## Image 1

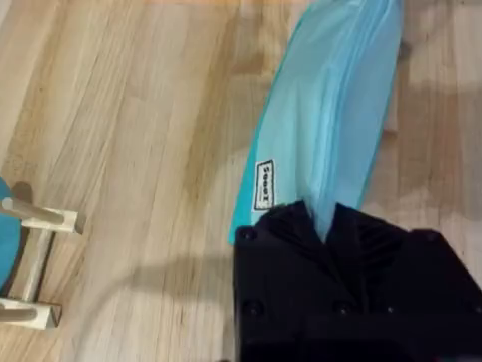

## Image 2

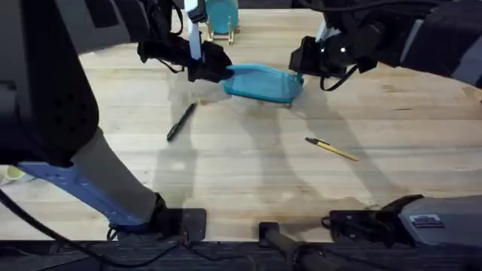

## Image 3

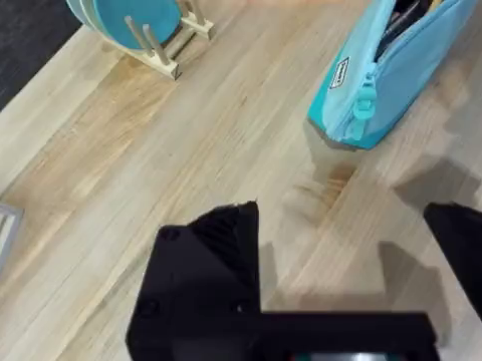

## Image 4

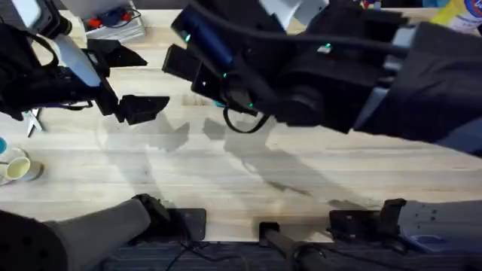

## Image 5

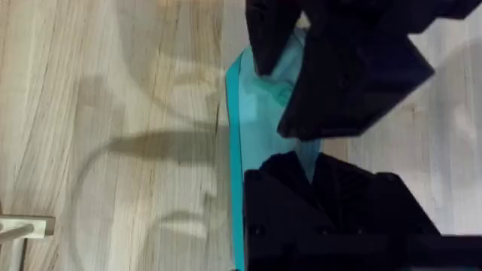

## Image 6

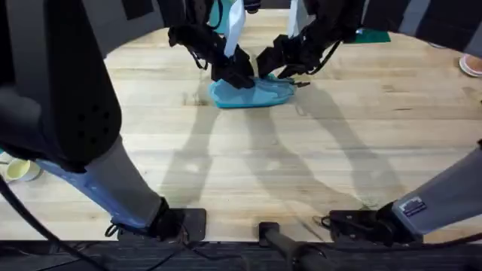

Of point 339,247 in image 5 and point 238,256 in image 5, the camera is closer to point 339,247 in image 5.
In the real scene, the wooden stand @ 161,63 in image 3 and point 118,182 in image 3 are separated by 5.8 inches, point to point.
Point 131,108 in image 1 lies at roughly 12.2 inches from the camera.
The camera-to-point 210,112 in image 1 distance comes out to 12.0 inches.
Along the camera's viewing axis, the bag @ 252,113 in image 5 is 9.2 inches out.
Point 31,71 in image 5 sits 10.6 inches from the camera.
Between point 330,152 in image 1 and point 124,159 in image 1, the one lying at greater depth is point 124,159 in image 1.
